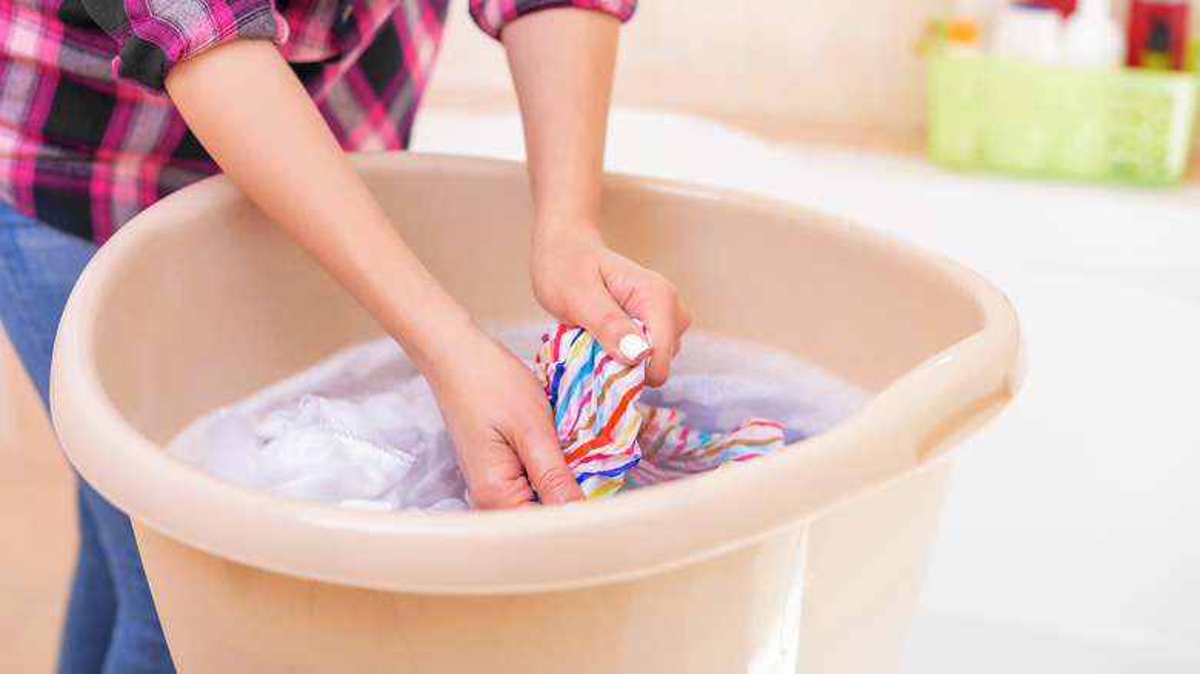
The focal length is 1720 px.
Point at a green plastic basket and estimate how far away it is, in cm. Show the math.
Pixel: (1059, 119)
Edge pixels: (930, 103), (1191, 134)
Size in the image = √((1191 − 930)² + (134 − 103)²) = 263 px
Actual size ≈ 27.2 cm
Depth = focal length × actual size / size in the image = 1720 × 27.2 / 263 = 177.9 cm
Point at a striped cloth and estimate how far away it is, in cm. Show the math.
Pixel: (625, 423)
Edge pixels: (539, 377), (773, 451)
Size in the image = √((773 − 539)² + (451 − 377)²) = 245 px
Actual size ≈ 12.4 cm
Depth = focal length × actual size / size in the image = 1720 × 12.4 / 245 = 87.1 cm
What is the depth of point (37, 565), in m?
1.91
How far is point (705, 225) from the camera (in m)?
1.01
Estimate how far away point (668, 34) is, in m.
2.09
